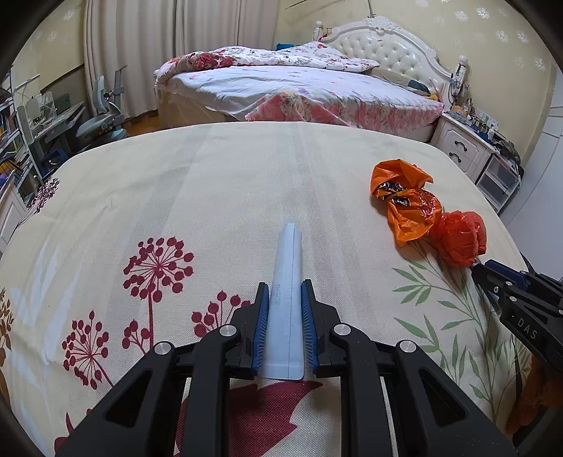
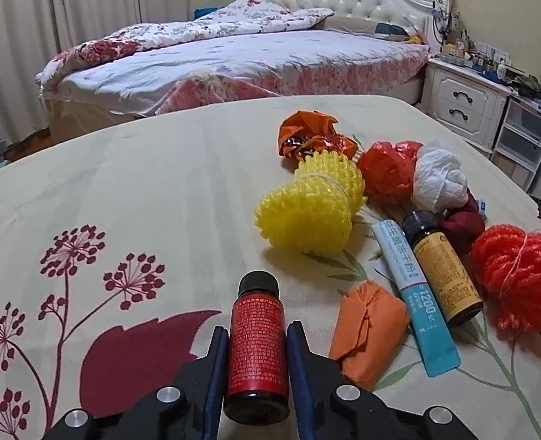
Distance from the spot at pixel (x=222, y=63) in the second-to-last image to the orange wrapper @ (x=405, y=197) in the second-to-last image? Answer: 1.202 meters
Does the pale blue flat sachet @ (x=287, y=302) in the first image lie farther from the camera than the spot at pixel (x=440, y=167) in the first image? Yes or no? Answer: no
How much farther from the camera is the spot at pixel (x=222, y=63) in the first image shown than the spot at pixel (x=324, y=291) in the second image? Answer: 0.675 meters
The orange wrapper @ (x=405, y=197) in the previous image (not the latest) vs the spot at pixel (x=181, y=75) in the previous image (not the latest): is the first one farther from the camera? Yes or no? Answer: no
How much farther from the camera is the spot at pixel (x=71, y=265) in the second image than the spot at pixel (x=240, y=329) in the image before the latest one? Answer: 0.100 meters
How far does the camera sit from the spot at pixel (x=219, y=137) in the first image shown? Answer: 0.253 meters
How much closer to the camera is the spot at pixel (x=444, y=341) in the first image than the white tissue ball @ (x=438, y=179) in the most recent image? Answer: 0.074 meters
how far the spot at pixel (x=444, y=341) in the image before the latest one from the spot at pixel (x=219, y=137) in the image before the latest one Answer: 0.319 meters
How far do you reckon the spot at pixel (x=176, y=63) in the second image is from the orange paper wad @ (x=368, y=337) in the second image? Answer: 0.798 meters
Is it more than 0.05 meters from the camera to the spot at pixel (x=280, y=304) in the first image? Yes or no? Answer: yes
